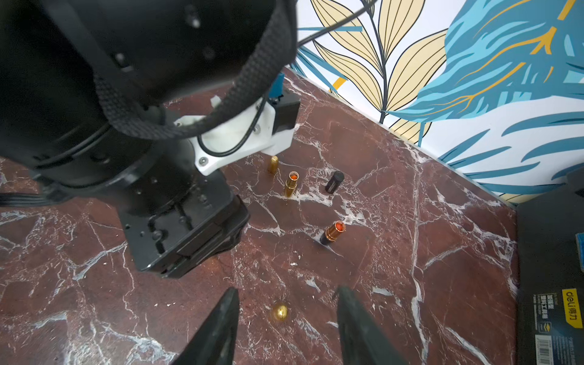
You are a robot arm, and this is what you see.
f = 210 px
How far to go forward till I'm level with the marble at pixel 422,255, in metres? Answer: 0.214
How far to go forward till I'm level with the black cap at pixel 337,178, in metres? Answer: 0.266
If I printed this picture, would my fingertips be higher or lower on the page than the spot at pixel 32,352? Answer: Higher
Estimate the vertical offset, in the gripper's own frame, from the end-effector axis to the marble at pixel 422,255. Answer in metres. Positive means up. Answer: -0.191
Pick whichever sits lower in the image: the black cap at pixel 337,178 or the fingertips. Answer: The fingertips
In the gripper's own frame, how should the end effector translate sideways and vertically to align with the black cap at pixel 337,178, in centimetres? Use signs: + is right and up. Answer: [8.8, -7.2]
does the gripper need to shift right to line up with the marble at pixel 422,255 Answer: Yes
